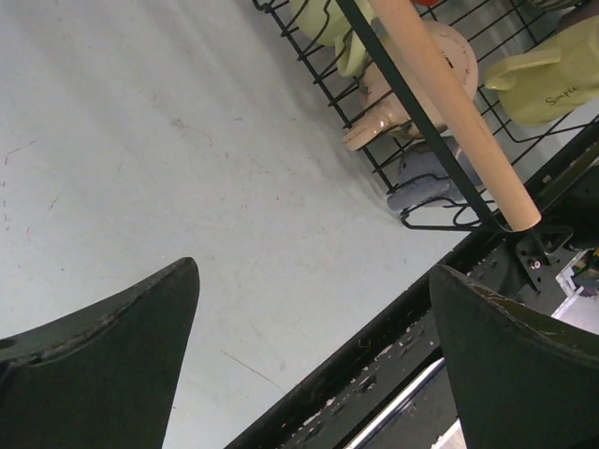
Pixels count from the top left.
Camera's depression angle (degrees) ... 72
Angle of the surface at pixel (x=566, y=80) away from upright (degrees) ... 6
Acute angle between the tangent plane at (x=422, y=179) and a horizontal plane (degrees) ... 81
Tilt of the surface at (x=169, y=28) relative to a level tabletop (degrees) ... 0
